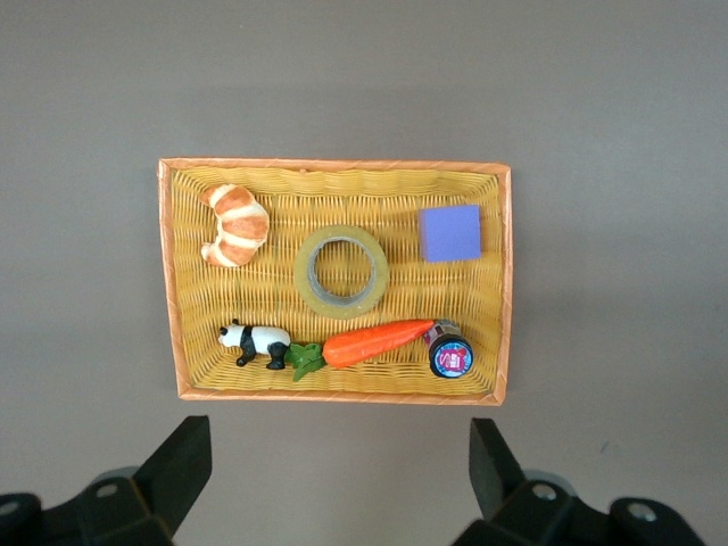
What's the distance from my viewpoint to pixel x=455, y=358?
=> That's 19 inches.
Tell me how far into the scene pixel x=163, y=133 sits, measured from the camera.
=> Around 21 inches.
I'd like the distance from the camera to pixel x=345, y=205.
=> Estimated at 22 inches.
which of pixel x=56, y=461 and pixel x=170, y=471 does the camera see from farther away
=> Pixel x=56, y=461 is further.
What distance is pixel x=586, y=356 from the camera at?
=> About 23 inches.
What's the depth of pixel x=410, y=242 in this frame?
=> Around 22 inches.
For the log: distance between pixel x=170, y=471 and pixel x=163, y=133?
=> Just about 21 inches.
